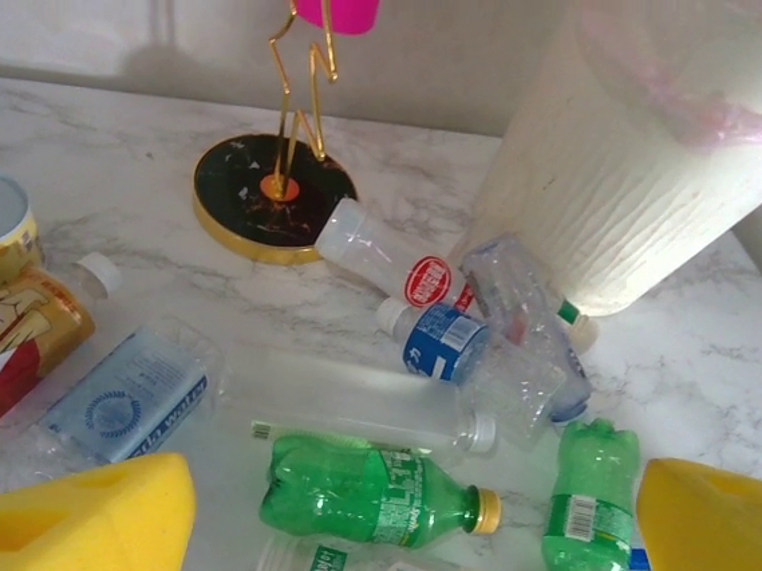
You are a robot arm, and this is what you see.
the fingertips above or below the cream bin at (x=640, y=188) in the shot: below
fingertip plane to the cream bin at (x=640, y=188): 14 in
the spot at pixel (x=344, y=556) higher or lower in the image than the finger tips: lower
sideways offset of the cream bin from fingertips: right by 7 in
